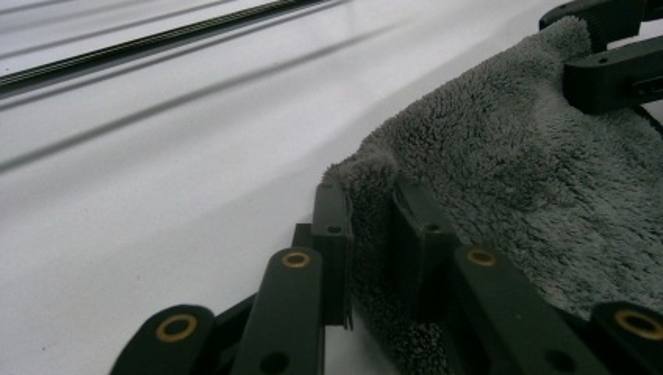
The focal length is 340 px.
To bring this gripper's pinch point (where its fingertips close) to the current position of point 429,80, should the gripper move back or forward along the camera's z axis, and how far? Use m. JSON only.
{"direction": "forward", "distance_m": 0.037}

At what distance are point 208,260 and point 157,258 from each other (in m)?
0.014

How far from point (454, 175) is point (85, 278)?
104 mm

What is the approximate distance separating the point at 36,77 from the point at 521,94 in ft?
0.516

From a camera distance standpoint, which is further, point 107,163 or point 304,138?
point 304,138

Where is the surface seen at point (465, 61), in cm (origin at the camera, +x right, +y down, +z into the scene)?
(6.4, -6.0, 16.0)

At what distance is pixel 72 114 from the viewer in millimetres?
106

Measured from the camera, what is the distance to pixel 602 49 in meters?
0.144

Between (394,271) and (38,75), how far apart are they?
126mm

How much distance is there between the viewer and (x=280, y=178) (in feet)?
0.374

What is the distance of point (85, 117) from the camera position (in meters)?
0.106

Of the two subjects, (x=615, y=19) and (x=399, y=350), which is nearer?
(x=399, y=350)

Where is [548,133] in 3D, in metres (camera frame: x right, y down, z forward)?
(0.068, -0.017, 0.105)

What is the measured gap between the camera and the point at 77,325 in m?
0.085

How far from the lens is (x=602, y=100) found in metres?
0.117

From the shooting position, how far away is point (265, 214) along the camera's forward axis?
108 mm

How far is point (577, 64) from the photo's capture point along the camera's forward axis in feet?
0.394

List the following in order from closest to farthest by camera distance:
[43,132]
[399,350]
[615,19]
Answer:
1. [399,350]
2. [43,132]
3. [615,19]

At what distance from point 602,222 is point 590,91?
1.95 inches

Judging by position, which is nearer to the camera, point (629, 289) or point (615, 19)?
point (629, 289)

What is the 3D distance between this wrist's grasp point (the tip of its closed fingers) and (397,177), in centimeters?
2.5

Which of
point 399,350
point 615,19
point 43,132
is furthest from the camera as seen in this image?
point 615,19

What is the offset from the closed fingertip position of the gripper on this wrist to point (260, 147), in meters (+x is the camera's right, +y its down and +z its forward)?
(-0.035, -0.020, 0.004)

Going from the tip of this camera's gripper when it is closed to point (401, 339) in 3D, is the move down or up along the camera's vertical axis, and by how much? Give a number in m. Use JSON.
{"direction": "down", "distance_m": 0.030}

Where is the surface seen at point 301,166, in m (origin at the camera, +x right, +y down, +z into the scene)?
(-0.010, -0.007, 0.118)

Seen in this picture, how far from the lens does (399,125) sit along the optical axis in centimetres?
9.7

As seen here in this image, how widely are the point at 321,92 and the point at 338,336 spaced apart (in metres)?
0.088
